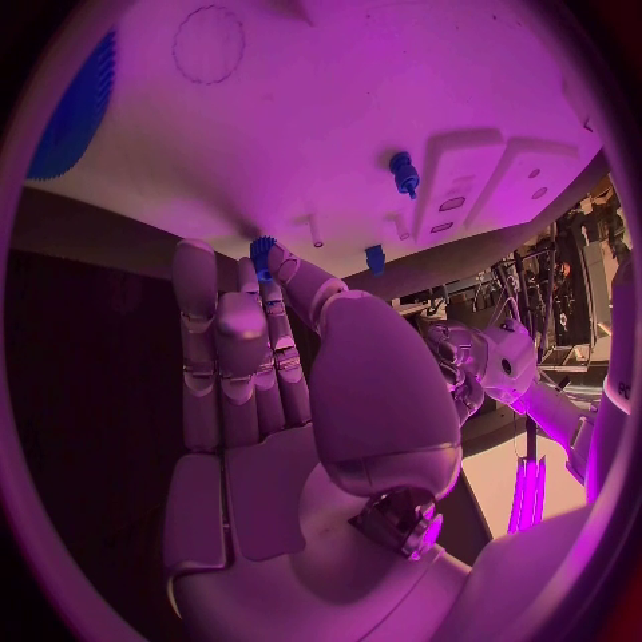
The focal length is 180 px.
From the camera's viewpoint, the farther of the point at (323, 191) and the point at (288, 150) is the point at (323, 191).
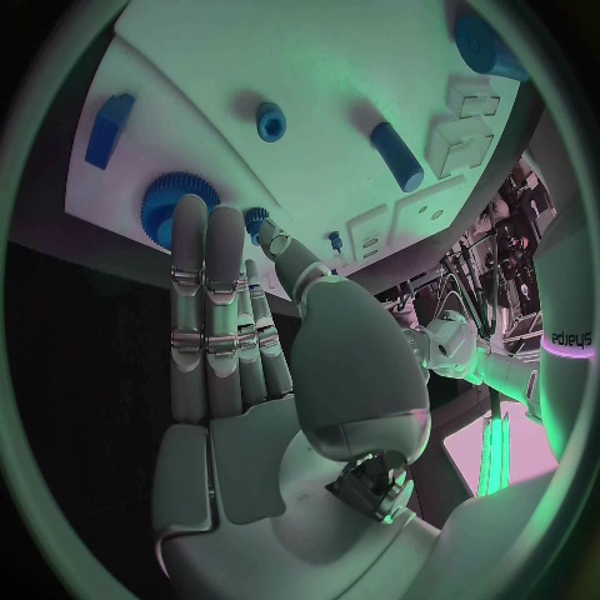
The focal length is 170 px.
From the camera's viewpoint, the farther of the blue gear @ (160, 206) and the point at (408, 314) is the point at (408, 314).
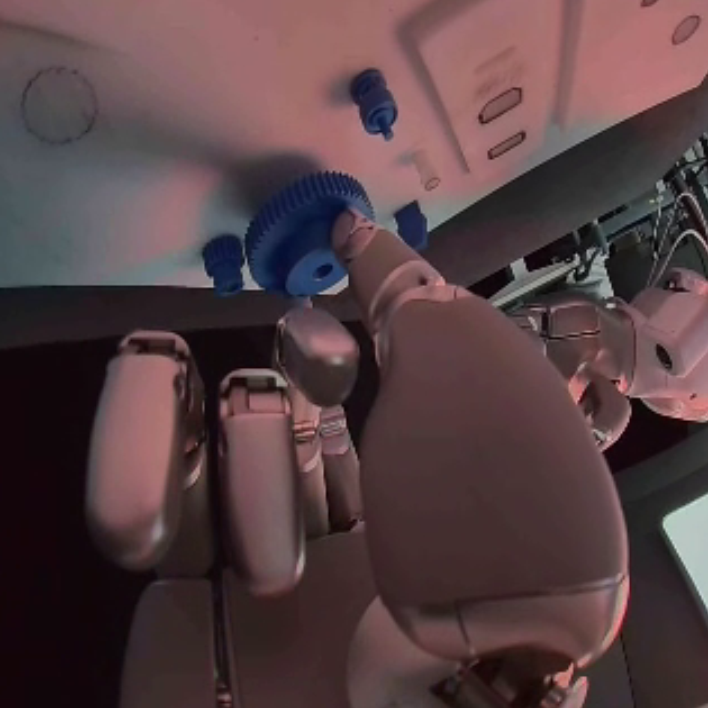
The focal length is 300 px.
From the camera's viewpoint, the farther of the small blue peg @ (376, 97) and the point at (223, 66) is the small blue peg @ (376, 97).
